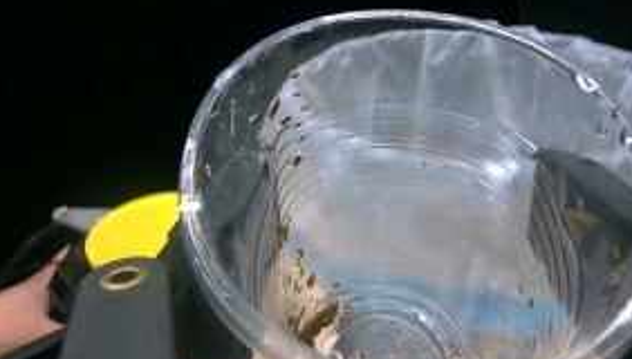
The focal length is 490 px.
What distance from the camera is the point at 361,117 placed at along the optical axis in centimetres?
14.7

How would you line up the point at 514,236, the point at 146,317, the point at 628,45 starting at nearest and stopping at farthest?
the point at 146,317
the point at 514,236
the point at 628,45

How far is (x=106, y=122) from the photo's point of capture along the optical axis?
3.133 ft

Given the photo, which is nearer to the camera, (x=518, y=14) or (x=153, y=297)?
(x=153, y=297)

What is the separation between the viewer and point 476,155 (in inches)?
5.68

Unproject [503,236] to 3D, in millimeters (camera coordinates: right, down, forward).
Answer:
(56, 17, 143)

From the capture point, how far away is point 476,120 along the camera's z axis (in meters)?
0.14

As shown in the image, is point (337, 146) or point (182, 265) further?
point (337, 146)

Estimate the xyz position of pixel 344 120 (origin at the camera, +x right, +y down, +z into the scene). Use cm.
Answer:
(0.9, -1.8, 14.5)

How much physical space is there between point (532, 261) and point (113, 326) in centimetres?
10.4

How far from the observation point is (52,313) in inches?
16.39

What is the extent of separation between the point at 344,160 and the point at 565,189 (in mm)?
69

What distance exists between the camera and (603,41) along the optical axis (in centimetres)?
147.1

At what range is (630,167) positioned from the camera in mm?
86

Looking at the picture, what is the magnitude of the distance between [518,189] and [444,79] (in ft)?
0.12

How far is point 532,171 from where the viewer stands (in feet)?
0.41

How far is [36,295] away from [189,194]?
39.1cm

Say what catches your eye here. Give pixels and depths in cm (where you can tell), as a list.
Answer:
- pale blue plastic bag (628, 84): 28.9 cm
- cup (426, 218)
